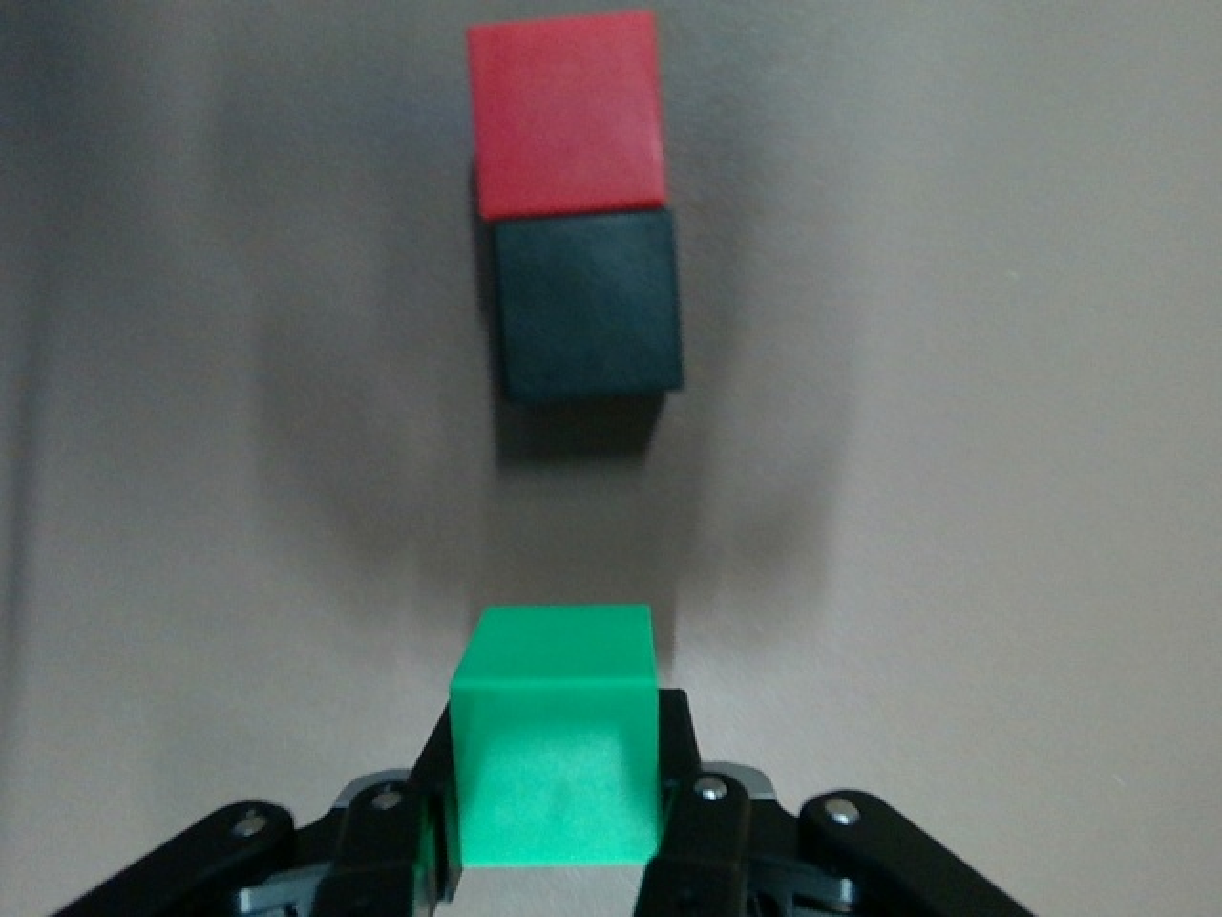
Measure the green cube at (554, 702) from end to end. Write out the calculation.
Actual size: about 5.1 cm
Opposite edges: (554, 606), (554, 864)
Size in pixels = 864 - 606 = 258 px
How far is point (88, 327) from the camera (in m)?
0.17
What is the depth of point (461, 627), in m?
0.18
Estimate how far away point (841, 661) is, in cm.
18.2
